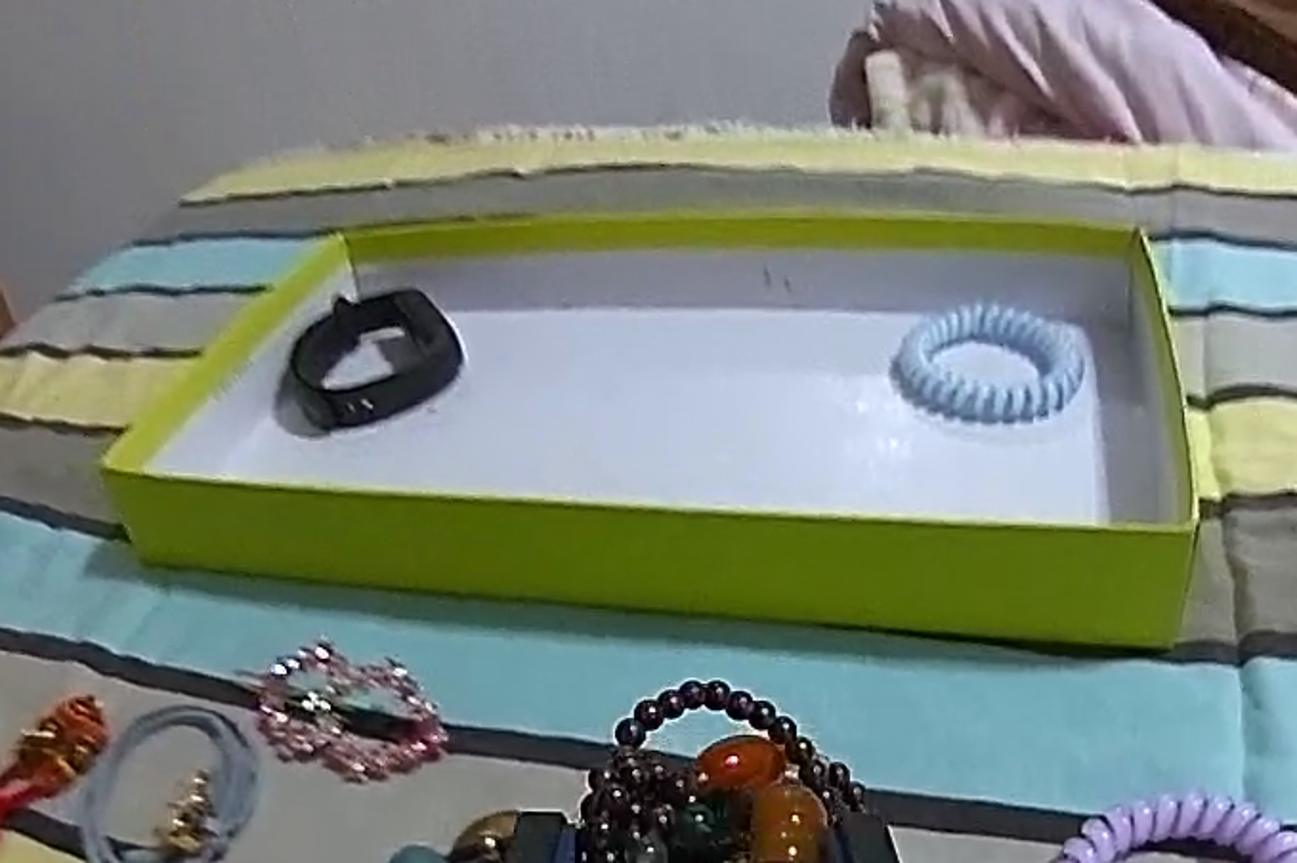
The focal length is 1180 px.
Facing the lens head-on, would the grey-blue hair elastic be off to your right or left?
right
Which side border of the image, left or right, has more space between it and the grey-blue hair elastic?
right
